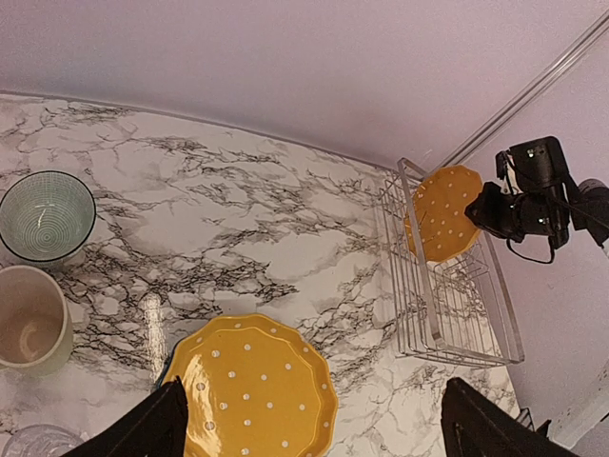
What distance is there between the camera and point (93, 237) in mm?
325

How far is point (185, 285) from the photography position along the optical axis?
36.4 centimetres

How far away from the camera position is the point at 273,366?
13.34 inches

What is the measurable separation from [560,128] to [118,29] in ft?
3.161

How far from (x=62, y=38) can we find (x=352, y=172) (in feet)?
2.064

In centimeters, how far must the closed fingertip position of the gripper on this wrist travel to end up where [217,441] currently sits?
24.6

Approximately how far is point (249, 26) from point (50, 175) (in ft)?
1.169

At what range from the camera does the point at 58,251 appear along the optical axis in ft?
0.925

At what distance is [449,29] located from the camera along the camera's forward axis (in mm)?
496

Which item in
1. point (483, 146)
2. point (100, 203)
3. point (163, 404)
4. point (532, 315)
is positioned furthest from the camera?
point (483, 146)

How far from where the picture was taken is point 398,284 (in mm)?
586

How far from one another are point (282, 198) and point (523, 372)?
2.417ft

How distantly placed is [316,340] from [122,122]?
0.447 m

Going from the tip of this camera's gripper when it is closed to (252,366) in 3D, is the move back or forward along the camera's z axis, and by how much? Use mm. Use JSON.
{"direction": "forward", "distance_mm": 234}

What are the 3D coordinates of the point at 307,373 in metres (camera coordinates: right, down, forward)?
(-0.003, 0.163, 0.354)

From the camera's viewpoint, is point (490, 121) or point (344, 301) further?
point (490, 121)

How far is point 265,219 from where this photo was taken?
49.2 centimetres

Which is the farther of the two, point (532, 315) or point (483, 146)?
point (483, 146)

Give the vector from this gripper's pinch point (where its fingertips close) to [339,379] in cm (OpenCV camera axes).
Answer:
(3.8, 14.4, 31.5)

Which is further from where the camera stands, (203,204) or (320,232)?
(320,232)

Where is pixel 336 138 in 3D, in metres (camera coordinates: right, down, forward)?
(0.058, -0.218, 0.705)

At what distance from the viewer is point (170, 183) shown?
428mm

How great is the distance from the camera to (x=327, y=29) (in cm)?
46.2

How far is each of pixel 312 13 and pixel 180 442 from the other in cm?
54.4

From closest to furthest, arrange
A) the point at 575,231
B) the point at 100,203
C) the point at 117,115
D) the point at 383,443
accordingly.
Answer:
1. the point at 100,203
2. the point at 383,443
3. the point at 117,115
4. the point at 575,231

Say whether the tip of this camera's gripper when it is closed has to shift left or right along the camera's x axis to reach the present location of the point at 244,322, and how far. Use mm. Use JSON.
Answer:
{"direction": "left", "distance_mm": 74}

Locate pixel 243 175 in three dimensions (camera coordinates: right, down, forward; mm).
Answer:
(-111, -98, 517)
